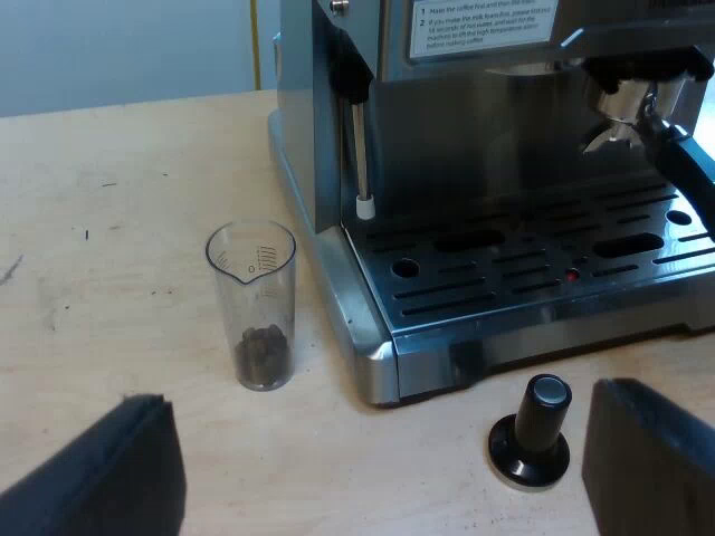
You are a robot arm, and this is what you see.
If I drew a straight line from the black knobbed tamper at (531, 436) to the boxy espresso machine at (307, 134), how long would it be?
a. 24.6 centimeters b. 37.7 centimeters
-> a. 24.6 centimeters
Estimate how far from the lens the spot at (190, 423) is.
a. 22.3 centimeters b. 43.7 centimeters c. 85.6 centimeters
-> b. 43.7 centimeters
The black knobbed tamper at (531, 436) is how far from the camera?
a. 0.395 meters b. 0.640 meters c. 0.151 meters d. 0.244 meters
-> a. 0.395 meters
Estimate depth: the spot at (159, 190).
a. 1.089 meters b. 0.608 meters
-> b. 0.608 meters
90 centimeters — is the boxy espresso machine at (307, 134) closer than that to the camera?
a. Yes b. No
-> a. Yes
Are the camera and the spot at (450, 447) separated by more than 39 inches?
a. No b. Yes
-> a. No
